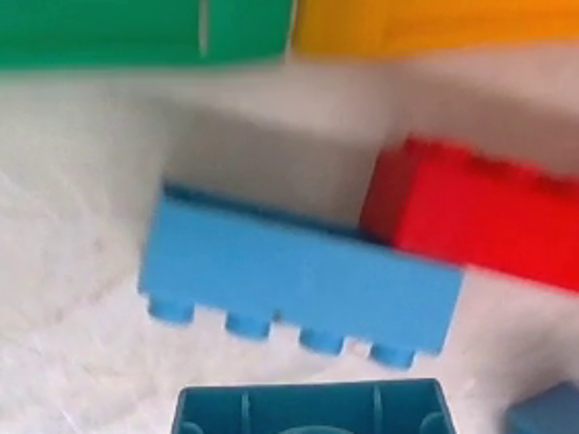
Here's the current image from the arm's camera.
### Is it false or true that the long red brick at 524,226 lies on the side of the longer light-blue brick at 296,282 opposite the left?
true

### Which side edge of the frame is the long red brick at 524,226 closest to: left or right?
right

